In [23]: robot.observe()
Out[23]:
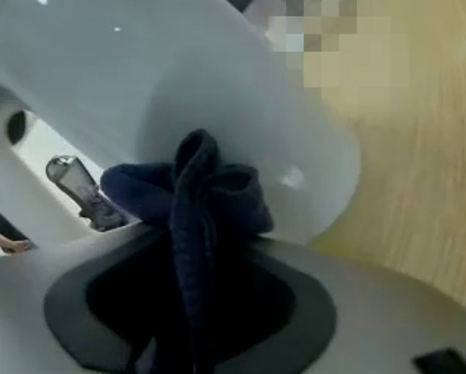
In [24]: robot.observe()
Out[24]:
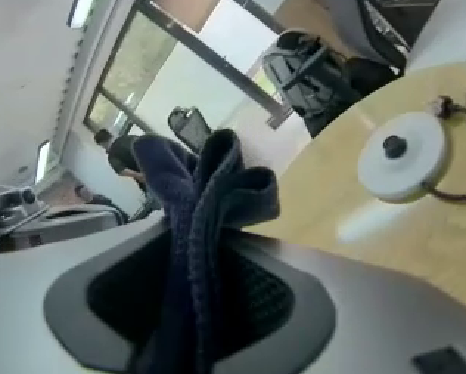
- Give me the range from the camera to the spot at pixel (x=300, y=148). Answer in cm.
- 215.1cm
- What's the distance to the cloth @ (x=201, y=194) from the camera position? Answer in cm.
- 9.7cm
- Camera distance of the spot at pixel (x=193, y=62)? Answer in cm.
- 254.8cm
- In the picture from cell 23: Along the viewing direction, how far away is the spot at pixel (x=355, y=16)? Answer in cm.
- 21.7cm
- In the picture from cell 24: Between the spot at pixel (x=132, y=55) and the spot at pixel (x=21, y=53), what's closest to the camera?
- the spot at pixel (x=21, y=53)
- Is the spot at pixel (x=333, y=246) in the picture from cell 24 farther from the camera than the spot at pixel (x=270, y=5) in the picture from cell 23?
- no
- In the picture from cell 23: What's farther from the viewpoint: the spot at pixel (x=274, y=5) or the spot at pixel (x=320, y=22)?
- the spot at pixel (x=274, y=5)
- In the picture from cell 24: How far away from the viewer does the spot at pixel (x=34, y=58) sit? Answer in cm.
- 163.2cm
